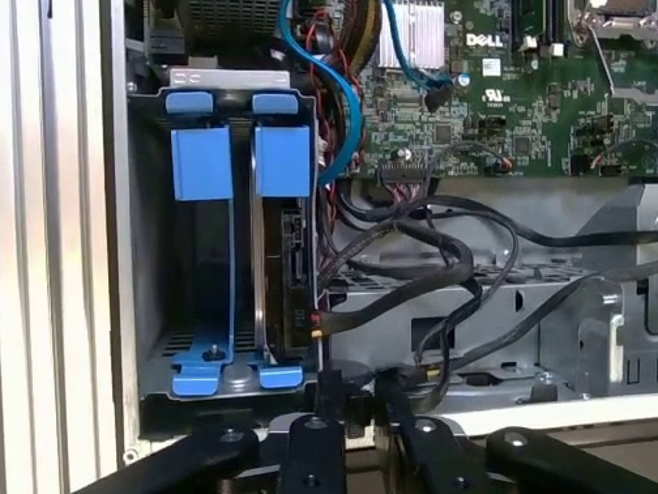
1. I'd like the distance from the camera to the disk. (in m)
The range from the camera to the disk is 0.194 m.
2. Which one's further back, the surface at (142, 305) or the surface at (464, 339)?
Out of the surface at (142, 305) and the surface at (464, 339), the one further from the camera is the surface at (464, 339).
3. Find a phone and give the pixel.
I don't see any phone in this image.
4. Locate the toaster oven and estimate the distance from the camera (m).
This image doesn't seem to have a toaster oven in it.
